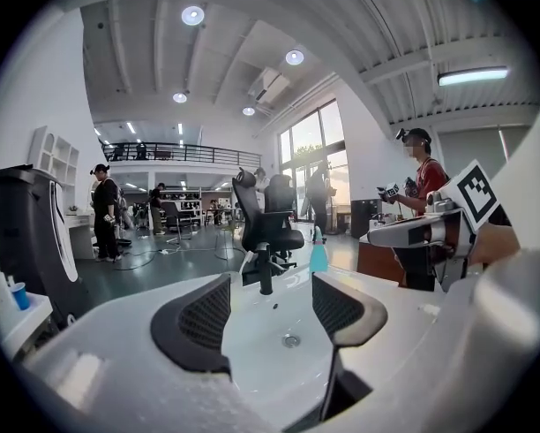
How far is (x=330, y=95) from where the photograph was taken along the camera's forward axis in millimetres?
3347

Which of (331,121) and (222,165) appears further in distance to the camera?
(222,165)

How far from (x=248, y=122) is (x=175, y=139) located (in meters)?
3.663

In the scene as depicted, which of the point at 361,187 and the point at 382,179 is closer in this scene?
the point at 382,179

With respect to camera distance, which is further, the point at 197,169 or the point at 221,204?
the point at 221,204

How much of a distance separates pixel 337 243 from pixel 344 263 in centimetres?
99.7

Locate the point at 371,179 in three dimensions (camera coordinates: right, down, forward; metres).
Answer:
(2.519, -0.879, 2.758)

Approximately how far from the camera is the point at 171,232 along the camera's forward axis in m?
3.750

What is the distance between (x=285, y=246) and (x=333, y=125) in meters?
4.589

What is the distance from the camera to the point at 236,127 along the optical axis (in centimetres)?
552.8

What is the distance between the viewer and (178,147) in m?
4.700

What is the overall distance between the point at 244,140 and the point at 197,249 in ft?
18.413

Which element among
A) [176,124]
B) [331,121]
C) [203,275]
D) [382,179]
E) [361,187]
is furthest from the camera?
[176,124]

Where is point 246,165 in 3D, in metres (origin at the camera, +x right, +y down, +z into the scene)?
(-1.123, -2.433, 6.077)

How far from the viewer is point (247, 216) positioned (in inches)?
44.66

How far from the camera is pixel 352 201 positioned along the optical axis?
277.3 cm

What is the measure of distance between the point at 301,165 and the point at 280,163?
123.1 cm

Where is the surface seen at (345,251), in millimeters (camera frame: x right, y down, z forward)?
(1288, 608, 2088)

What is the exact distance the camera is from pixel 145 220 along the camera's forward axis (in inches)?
158.98

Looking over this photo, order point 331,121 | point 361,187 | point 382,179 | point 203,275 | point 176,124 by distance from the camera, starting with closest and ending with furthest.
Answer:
point 203,275, point 382,179, point 361,187, point 331,121, point 176,124

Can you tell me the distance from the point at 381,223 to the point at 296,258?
4.011 feet

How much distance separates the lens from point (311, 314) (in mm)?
345

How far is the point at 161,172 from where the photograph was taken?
4122 millimetres
